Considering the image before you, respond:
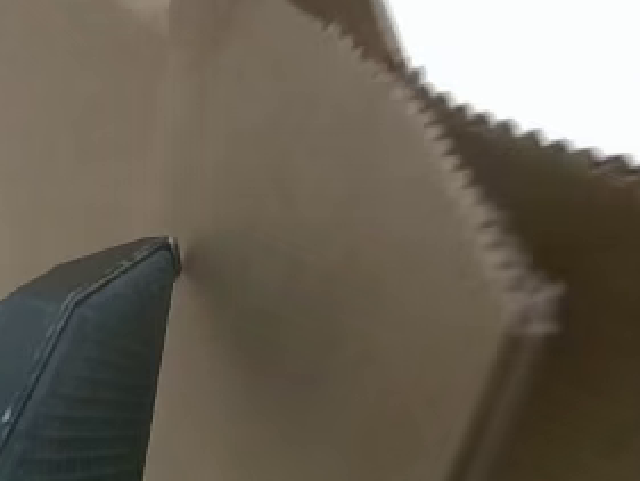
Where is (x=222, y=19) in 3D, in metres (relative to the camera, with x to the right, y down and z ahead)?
(-0.011, -0.024, 0.097)

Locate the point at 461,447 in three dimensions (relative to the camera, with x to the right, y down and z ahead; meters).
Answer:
(0.012, 0.018, 0.075)

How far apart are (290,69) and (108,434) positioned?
3.8cm

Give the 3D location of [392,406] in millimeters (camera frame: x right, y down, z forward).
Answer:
(7, 15, 81)

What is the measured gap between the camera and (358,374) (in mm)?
85

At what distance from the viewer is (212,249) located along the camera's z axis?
4.07 inches

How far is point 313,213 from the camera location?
88 millimetres

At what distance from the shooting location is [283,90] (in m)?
0.090

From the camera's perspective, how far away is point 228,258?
0.332ft

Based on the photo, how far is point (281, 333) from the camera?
9.5cm

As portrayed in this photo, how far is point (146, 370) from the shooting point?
87 mm

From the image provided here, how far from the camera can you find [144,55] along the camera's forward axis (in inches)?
4.46

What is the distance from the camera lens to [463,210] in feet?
0.236

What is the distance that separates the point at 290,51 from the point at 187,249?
0.100 feet

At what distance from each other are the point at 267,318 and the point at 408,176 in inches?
1.08
